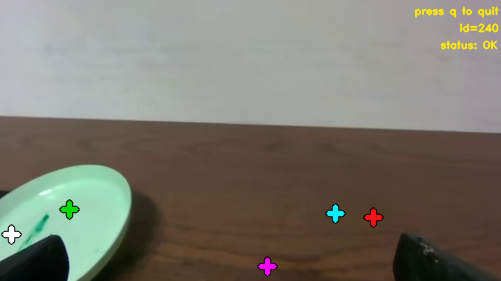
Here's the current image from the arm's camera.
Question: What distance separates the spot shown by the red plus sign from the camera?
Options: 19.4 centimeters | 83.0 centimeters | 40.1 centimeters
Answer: 40.1 centimeters

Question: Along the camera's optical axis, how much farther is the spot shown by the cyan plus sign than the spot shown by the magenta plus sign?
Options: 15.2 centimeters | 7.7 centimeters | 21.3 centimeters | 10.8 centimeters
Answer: 7.7 centimeters

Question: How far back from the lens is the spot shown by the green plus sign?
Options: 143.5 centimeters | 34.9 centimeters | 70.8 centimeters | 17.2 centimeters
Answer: 34.9 centimeters

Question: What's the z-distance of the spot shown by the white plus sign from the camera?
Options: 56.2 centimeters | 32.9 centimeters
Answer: 32.9 centimeters

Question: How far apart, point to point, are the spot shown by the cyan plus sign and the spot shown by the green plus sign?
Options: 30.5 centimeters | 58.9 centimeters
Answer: 30.5 centimeters

